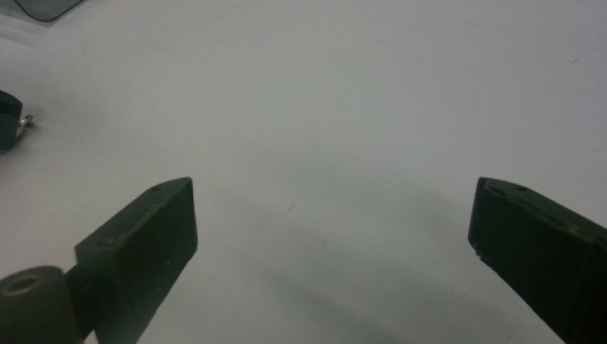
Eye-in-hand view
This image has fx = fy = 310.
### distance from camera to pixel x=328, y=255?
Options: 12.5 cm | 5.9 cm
12.5 cm

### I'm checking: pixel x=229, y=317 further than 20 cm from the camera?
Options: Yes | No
No

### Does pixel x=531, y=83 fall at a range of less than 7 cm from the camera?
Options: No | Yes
No

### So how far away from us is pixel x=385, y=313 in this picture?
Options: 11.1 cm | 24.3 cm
11.1 cm

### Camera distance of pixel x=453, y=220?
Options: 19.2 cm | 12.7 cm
12.7 cm

